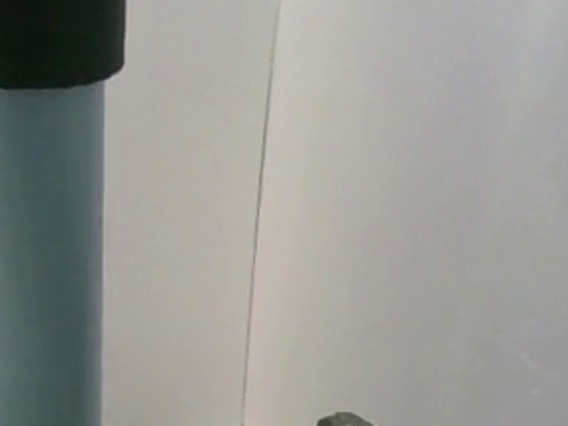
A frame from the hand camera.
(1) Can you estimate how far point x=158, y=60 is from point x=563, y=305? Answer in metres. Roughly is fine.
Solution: 0.31 metres.
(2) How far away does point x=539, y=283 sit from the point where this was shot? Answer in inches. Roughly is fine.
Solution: 16 inches.
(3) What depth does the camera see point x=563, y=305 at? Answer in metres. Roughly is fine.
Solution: 0.39 metres.
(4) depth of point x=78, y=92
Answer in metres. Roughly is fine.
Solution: 0.11 metres.
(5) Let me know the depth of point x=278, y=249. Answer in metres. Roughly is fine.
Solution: 0.62 metres.
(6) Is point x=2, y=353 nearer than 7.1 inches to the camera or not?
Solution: Yep.
